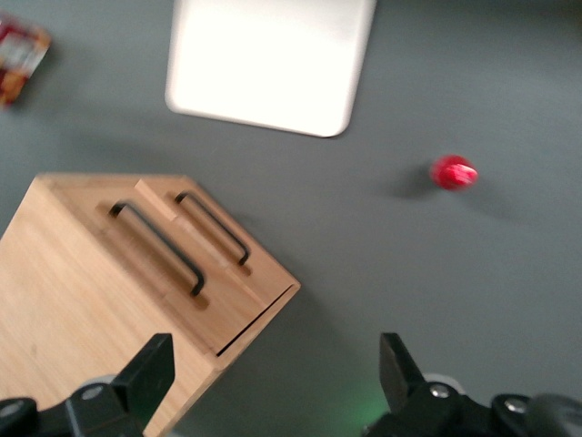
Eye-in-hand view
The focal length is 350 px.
**Depth-wise, the spot at pixel <334, 79> or the spot at pixel <93, 218>: which comes first? Answer in a sentence.**
Between the spot at pixel <334, 79> and the spot at pixel <93, 218>, the one that comes first in depth is the spot at pixel <93, 218>.

**Find the distance between the spot at pixel <315, 66> and the camera. Answer in a sentence.**
The range from the camera to the spot at pixel <315, 66> is 0.63 m.

**Depth check: which is nearer the camera, the spot at pixel <145, 102> or the spot at pixel <490, 250>? Answer in a sentence.**
Comparing the spot at pixel <145, 102> and the spot at pixel <490, 250>, the smaller distance from the camera belongs to the spot at pixel <490, 250>.

**Which is nearest the camera out of the spot at pixel <64, 187> and the spot at pixel <289, 121>? Answer in a sentence.**
The spot at pixel <64, 187> and the spot at pixel <289, 121> differ in depth, and the closer of them is the spot at pixel <64, 187>.

**need distance the spot at pixel <93, 218> to the spot at pixel <315, 66>
Answer in a sentence.**
From the spot at pixel <93, 218> to the spot at pixel <315, 66> it is 0.45 m.

**how far is it the spot at pixel <334, 79> to the spot at pixel <145, 102>
Answer in a sentence.**
The distance separating the spot at pixel <334, 79> and the spot at pixel <145, 102> is roughly 0.41 m.

